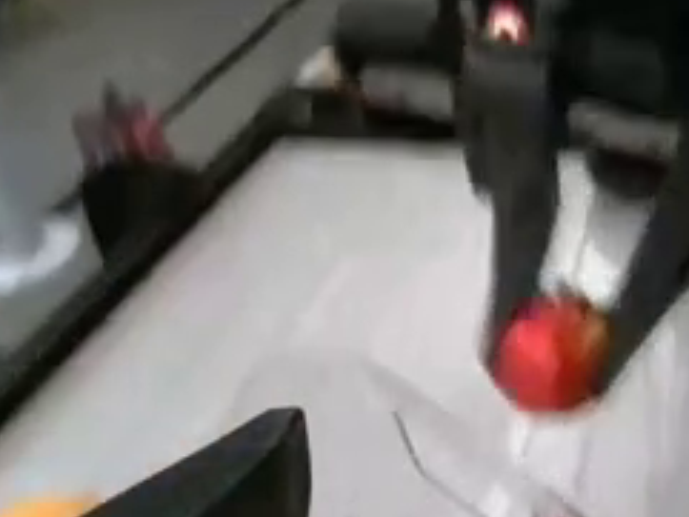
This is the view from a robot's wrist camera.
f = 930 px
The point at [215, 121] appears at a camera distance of 3.0 m.
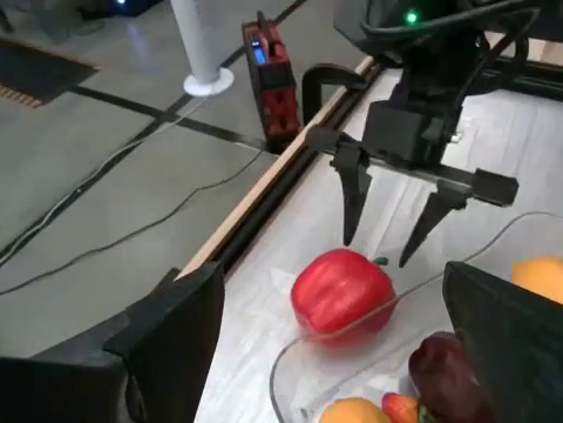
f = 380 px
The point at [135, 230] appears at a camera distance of 1.6 m.
